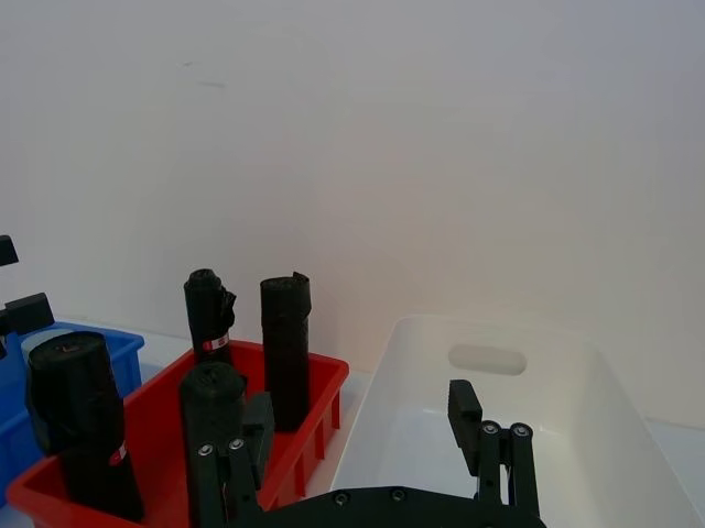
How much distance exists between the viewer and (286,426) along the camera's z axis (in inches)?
17.50

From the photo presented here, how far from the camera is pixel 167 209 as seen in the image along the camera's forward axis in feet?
1.904

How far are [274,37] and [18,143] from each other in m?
0.426

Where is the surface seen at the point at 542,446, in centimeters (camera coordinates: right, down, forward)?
(19.2, 18.1, 42.8)

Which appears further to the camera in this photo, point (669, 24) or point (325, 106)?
point (325, 106)

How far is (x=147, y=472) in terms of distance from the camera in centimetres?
39.7

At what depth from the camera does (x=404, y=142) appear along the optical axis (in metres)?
0.465

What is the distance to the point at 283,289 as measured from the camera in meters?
0.401

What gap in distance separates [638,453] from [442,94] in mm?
352

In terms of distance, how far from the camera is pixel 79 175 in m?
0.604

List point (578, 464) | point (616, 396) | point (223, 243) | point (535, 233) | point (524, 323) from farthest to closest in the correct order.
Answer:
1. point (223, 243)
2. point (524, 323)
3. point (535, 233)
4. point (578, 464)
5. point (616, 396)

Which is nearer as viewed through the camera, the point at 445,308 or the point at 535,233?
the point at 535,233

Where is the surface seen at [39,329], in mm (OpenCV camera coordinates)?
(-171, 36, 237)

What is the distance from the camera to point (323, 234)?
1.730 ft

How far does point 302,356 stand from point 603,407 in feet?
0.890

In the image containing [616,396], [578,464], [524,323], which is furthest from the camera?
[524,323]

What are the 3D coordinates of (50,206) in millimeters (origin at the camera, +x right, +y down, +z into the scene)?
(-443, -86, 636)

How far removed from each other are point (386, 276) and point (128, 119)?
38.7 centimetres

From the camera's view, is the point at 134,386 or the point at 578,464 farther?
the point at 134,386

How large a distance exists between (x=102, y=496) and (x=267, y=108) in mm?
405

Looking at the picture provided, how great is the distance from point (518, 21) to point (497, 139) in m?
0.106

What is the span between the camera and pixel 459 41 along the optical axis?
1.371ft

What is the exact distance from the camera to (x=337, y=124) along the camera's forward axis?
48.0 cm
